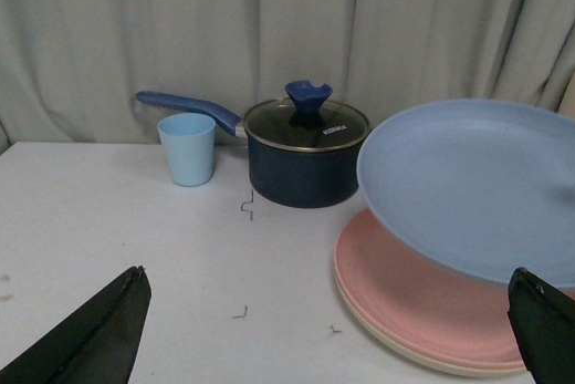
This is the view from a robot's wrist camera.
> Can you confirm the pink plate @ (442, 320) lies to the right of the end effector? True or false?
True
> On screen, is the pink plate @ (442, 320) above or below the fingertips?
Below
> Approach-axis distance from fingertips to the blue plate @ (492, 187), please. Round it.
Approx. 27 cm
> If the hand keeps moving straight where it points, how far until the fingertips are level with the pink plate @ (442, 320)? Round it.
Approx. 21 cm
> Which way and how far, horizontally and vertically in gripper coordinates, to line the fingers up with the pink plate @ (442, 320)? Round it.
Right 14 cm, down 24 cm
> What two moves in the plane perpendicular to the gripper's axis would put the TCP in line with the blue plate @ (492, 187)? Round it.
Right 19 cm, down 14 cm
